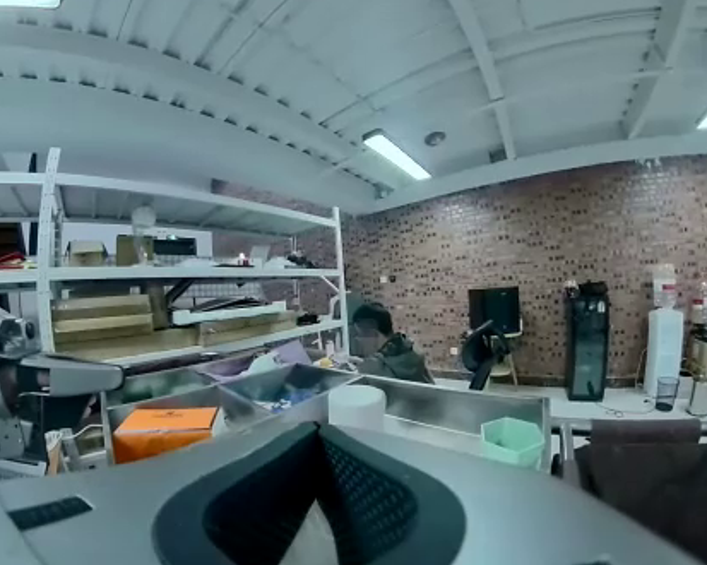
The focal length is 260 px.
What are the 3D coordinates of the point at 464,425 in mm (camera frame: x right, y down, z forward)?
(190, 234, 384)

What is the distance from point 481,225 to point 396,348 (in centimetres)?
262.2

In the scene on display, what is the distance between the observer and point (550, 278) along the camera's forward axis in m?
2.66

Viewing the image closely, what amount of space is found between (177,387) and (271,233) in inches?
74.69

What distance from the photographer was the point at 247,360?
75.6cm

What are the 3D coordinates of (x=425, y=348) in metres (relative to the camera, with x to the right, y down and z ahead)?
(1.026, 0.919, 3.554)

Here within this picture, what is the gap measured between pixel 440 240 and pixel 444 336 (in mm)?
1282

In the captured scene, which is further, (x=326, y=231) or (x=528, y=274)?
(x=326, y=231)

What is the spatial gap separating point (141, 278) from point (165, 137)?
1361 mm

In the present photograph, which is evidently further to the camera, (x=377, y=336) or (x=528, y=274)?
(x=528, y=274)

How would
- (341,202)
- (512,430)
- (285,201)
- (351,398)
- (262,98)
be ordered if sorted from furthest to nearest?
(285,201), (341,202), (262,98), (351,398), (512,430)

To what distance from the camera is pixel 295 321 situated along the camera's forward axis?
1.72 meters

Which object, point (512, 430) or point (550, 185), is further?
point (550, 185)

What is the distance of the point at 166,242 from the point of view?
16.380ft

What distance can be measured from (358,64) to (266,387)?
2.16 metres

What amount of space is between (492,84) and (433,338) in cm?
292.4

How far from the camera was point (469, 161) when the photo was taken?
3238 millimetres

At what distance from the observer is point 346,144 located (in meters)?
2.64

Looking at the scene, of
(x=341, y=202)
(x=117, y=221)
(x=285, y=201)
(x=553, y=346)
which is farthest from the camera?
(x=285, y=201)

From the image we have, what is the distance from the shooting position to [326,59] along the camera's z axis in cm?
151.9

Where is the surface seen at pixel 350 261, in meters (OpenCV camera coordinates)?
(-0.054, -0.354, 4.245)

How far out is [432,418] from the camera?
0.42m

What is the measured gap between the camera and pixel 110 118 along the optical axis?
3.955 ft
